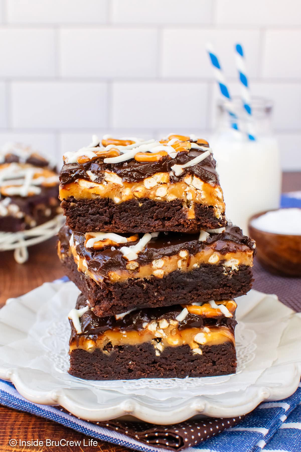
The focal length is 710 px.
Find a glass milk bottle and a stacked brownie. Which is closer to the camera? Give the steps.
Glass milk bottle: at (247, 161), depth ~ 47.6 cm
Stacked brownie: at (150, 260), depth ~ 31.5 cm
Compare the depths: 31.5 < 47.6
Closer: stacked brownie
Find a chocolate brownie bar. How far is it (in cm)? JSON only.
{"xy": [156, 266], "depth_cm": 31.7}
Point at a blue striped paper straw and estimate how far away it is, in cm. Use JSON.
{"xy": [244, 87], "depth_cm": 46.0}
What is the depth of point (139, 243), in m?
0.315
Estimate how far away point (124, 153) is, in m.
0.318
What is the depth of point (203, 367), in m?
0.326
